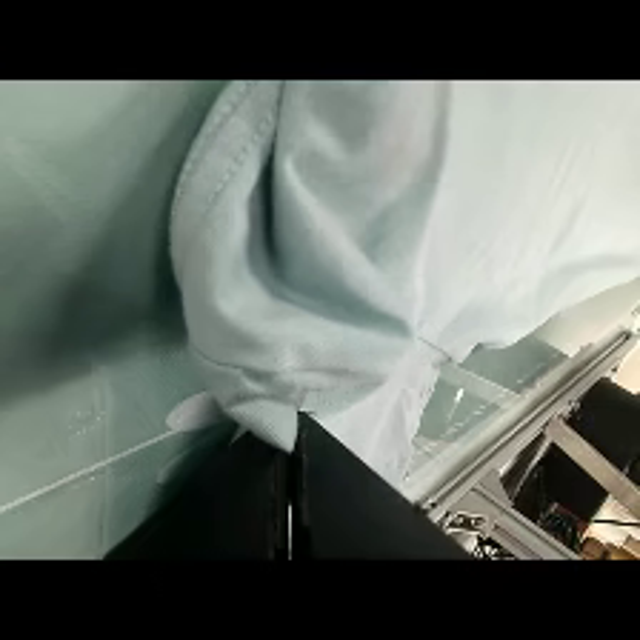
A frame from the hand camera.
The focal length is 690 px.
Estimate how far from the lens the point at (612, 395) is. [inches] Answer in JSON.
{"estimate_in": 27.5}
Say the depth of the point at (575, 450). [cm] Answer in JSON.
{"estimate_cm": 64.5}
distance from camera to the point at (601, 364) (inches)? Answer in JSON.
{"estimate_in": 27.1}
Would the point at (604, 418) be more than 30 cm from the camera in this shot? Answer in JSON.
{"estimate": true}
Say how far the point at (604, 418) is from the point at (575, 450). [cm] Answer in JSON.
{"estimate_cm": 6.1}
